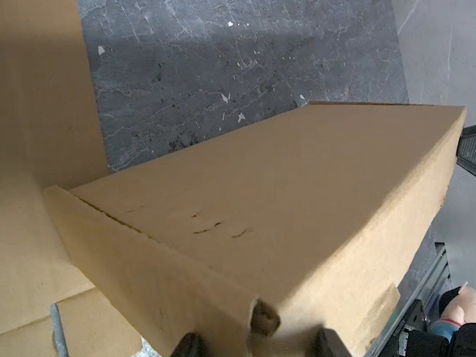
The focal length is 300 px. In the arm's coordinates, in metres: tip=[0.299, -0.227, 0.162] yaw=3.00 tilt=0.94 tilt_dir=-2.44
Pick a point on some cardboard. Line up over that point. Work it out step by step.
Cardboard: pixel (255, 239)
Going straight down, the gripper lands at: (256, 353)
Gap right in the image ≈ 0.002 m
Gap up in the image ≈ 0.034 m
Image right, in the arm's axes = (cos(yaw), sin(yaw)) = (cos(3.00), sin(3.00)) = (-0.990, 0.141)
Image up, in the arm's axes = (-sin(yaw), cos(yaw)) = (-0.141, -0.990)
Move = gap right × image right + gap up × image up = 0.002 × (-0.990, 0.141) + 0.034 × (-0.141, -0.990) = (-0.007, -0.033) m
New position = tip + move = (0.299, -0.227) + (-0.007, -0.033) = (0.292, -0.260) m
Distance to move = √((-0.007)² + (-0.033)²) = 0.034 m
Lined up already (within 0.02 m)? 0.034 ≥ 0.02, so no
